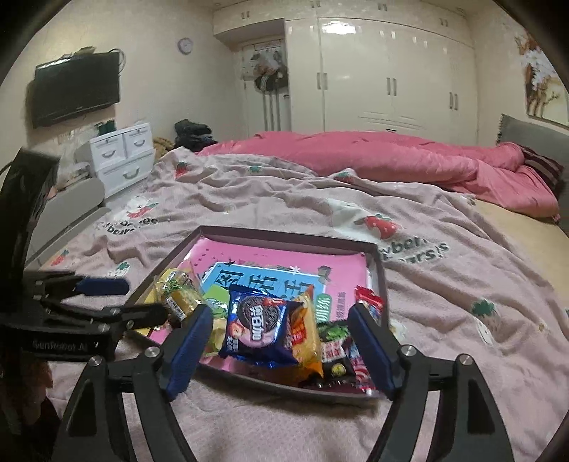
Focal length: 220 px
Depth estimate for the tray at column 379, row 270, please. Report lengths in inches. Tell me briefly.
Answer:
The distance between the lens and the tray at column 379, row 270 is 10.7 in.
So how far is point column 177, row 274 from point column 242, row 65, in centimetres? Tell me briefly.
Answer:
The real-world distance between point column 177, row 274 and point column 242, row 65 is approximately 358.9 cm.
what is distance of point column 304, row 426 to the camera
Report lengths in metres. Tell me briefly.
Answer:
Point column 304, row 426 lies at roughly 0.140 m from the camera.
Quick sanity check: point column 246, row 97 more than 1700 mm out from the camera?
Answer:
Yes
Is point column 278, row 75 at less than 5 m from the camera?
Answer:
Yes
